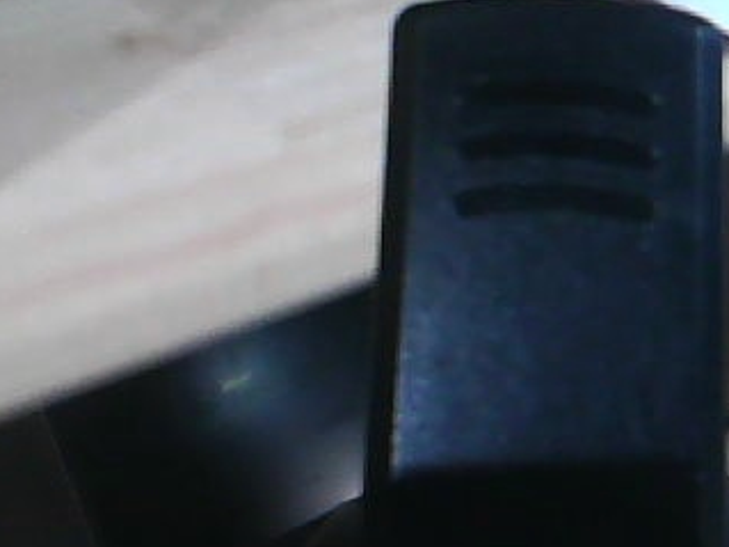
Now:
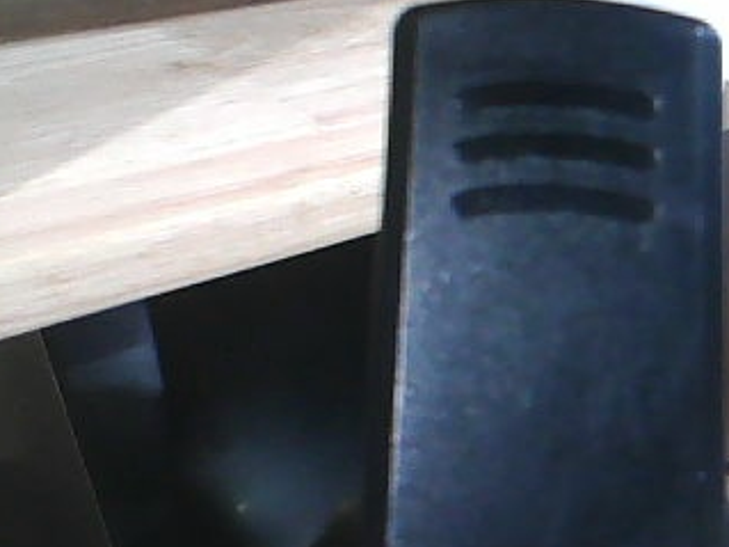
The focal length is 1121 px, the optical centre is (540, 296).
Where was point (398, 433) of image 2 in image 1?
moved
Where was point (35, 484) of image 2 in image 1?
[6, 440]
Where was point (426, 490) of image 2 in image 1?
moved
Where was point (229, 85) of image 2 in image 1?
[185, 71]
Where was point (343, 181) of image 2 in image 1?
[317, 227]
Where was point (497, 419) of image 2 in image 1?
moved
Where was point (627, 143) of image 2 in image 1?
moved
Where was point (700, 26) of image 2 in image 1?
moved
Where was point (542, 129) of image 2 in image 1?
moved
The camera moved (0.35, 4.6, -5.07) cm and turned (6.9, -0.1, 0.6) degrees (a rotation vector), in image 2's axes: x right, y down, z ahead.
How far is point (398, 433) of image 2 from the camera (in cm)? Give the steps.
Match in image 1: it moved, so can't triangulate
Depth by eye ≈ 9.5 cm
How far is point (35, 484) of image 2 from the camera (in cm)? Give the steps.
Match in image 1: (6, 440)
Lens distortion: small
With the camera's turn undone = (6, 440) rotated by (-6.9, 0.1, -0.6) degrees = (-2, 586)
Shift in y = 586 - 484 = 102 px
Pixels from centre = 586 - 296 = 290 px
Depth = (focal length · move down - pixels from centre · move ahead) / shift = (1121 · 4.6 - 290 · (-5.07)) / 102 = (5156.6 - (-1470.3)) / 102 = 6626.9 / 102 = 65.0 cm
